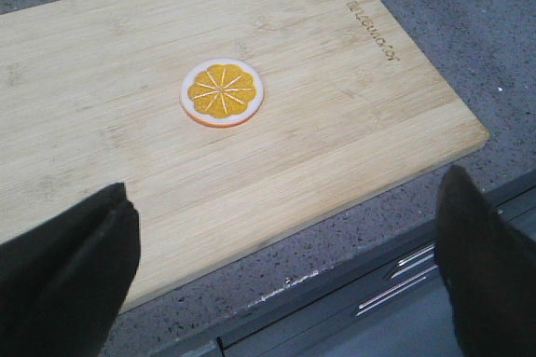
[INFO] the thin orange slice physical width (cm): 5.6
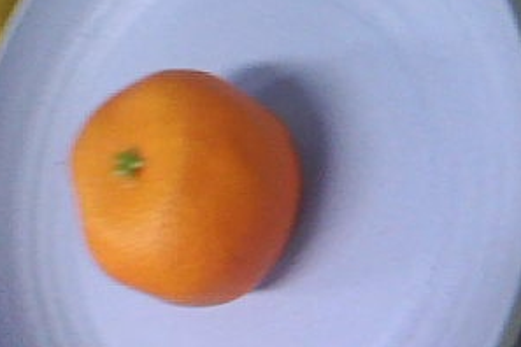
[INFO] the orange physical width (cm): 6.9
